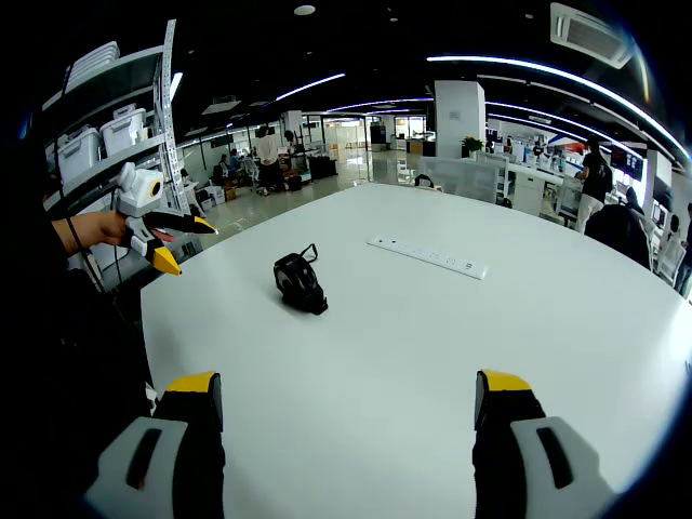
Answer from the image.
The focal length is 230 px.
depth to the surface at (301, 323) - 0.36 m
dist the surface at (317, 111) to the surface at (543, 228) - 6.55 m
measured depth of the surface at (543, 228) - 0.61 m
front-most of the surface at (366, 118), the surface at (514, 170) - the surface at (514, 170)
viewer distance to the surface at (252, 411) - 0.23 m
